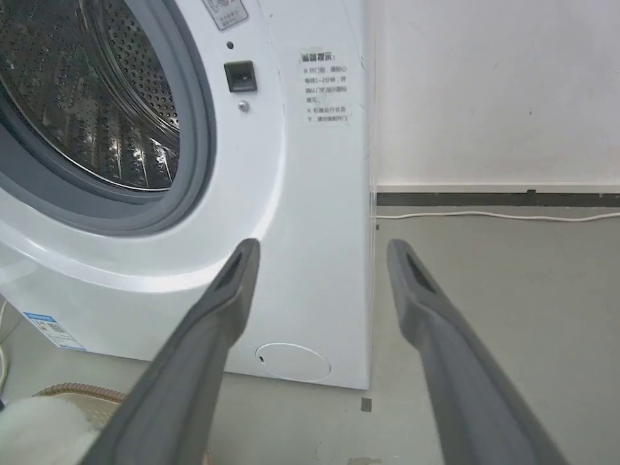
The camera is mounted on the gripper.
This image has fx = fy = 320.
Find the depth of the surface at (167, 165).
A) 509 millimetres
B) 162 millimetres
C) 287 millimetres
A) 509 millimetres

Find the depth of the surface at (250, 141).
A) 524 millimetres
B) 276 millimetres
B) 276 millimetres

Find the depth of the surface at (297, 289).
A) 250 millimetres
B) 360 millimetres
B) 360 millimetres

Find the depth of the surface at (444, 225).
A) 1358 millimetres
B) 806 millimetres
B) 806 millimetres

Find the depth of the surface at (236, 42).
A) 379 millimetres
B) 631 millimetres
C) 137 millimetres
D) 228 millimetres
D) 228 millimetres

